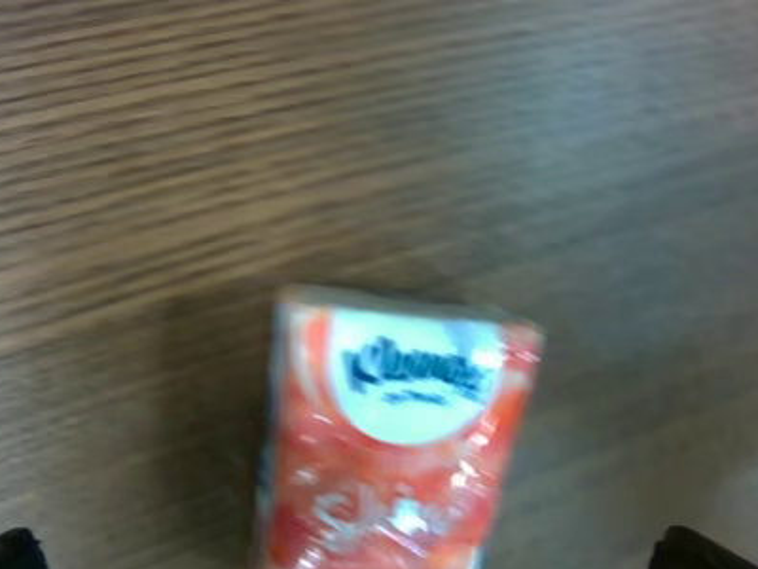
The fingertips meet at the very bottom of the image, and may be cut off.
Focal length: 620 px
Q: Which side of the fingers is the pack located at x=391, y=461 on, and how far over in cm? Reply in plain English.
A: For the pack located at x=391, y=461: 0.9 cm to the right.
Q: Distance from the jaw tips to the pack located at x=391, y=461 along the approach axis in cm? Reply in plain English.
A: Around 2.9 cm to go.
